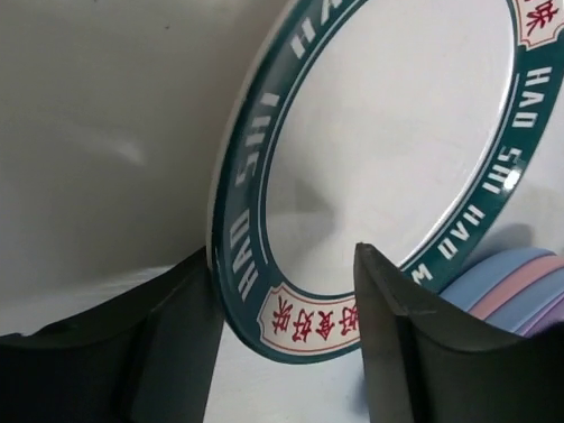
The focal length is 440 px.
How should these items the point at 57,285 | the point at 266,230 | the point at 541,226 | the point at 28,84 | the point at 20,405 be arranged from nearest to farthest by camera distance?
the point at 20,405, the point at 28,84, the point at 57,285, the point at 266,230, the point at 541,226

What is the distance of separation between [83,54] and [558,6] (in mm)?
174

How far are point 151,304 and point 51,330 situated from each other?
2.0cm

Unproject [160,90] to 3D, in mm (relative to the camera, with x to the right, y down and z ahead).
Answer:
(-29, -29, 105)

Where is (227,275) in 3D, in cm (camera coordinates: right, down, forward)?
(-1.5, 1.8, 12.5)

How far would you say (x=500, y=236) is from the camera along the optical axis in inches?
11.77

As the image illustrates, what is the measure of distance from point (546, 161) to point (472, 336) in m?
0.254

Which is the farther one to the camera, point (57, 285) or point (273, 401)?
point (273, 401)

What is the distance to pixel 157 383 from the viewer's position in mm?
84

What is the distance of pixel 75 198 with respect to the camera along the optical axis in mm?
109

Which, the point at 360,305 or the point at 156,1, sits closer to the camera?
the point at 156,1

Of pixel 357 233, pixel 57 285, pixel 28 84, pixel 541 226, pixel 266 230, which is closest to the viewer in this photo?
pixel 28 84

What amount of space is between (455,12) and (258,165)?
0.090 m

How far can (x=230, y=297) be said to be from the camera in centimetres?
12.9

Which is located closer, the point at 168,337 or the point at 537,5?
the point at 168,337

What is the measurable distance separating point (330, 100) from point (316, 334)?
0.095 m

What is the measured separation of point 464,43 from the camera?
0.513ft

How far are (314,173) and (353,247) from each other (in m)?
0.053

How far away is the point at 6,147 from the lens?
0.094 metres

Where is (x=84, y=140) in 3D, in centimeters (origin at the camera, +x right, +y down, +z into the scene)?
(-4.5, -1.6, 10.2)

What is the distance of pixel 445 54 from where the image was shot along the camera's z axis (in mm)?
154

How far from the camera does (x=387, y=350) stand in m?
0.084

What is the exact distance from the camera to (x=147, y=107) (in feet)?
0.348
